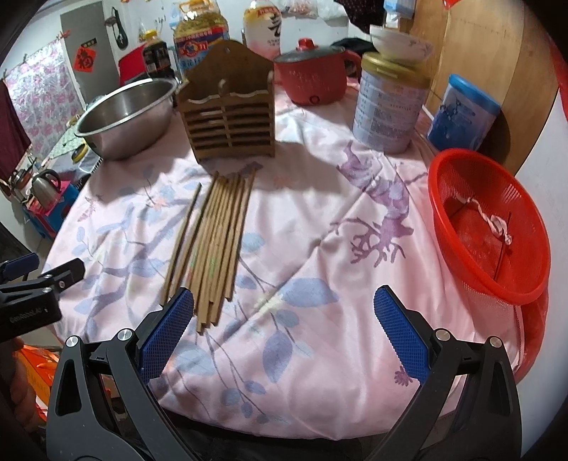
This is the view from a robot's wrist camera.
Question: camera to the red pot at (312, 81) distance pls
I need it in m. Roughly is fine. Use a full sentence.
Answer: Looking through the camera, the red pot at (312, 81) is about 0.39m away.

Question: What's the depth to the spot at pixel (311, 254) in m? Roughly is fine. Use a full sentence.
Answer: The estimated depth of the spot at pixel (311, 254) from the camera is 0.26m.

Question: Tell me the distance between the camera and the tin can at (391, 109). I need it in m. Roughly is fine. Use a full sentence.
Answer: Along the camera's viewing axis, the tin can at (391, 109) is 0.30m out.

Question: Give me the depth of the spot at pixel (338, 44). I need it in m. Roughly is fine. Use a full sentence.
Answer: From the viewpoint of this photo, the spot at pixel (338, 44) is 0.77m away.

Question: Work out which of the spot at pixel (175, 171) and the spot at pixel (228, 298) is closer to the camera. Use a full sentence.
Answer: Comparing how far the spot at pixel (175, 171) and the spot at pixel (228, 298) are from the camera, the nearer is the spot at pixel (228, 298).

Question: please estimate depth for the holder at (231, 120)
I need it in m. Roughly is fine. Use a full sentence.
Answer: Along the camera's viewing axis, the holder at (231, 120) is 0.30m out.

